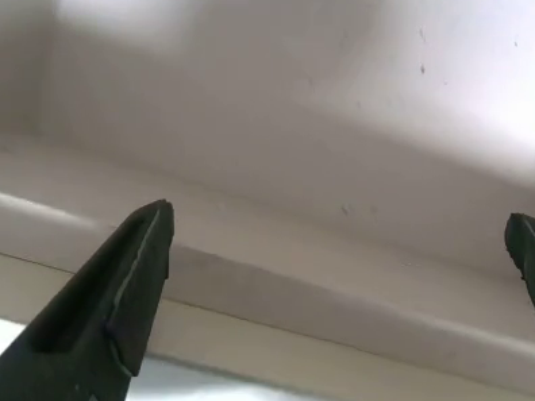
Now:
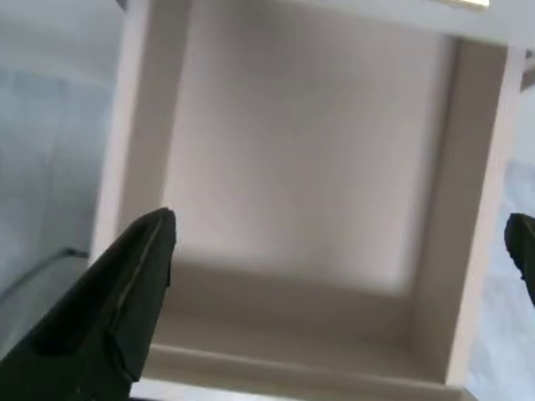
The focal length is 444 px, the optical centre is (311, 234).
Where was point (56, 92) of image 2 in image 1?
out of view
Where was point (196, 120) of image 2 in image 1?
out of view
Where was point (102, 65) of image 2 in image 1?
out of view
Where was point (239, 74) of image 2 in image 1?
out of view
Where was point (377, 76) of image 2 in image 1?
out of view
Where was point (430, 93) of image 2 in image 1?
out of view
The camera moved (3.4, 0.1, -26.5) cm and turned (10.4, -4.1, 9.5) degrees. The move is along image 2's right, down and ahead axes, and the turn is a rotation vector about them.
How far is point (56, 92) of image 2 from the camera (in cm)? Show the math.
Match in image 1: out of view, so can't triangulate
Depth by eye ≈ 84.7 cm
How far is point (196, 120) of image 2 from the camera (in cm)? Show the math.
Match in image 1: out of view, so can't triangulate
Depth by eye ≈ 52.5 cm
